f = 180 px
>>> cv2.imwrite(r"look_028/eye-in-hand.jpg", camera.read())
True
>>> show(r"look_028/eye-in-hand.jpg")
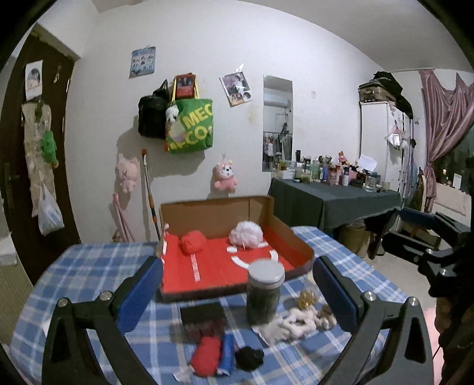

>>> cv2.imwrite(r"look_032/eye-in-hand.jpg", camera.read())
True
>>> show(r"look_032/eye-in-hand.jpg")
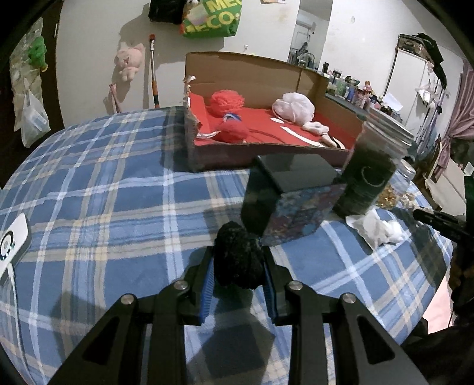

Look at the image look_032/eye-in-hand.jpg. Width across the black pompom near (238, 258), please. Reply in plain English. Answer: roughly 3.0 cm
